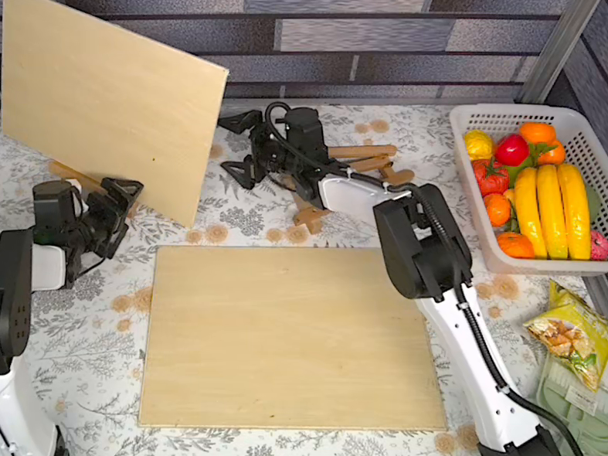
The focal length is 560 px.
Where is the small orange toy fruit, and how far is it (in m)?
(498, 206), 0.995 m
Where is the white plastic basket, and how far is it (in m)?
(545, 199), 0.963 m
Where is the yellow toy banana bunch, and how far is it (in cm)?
(551, 202), 95.4 cm
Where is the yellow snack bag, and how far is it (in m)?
(571, 328), 0.856 m
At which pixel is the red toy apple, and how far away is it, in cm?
(512, 150), 101.5 cm
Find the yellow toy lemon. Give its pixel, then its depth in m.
(480, 147), 1.065 m
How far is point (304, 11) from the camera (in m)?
1.108
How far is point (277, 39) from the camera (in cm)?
115.5
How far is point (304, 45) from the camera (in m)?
1.167
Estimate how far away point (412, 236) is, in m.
0.708
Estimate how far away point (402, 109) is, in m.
1.227
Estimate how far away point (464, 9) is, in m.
1.105
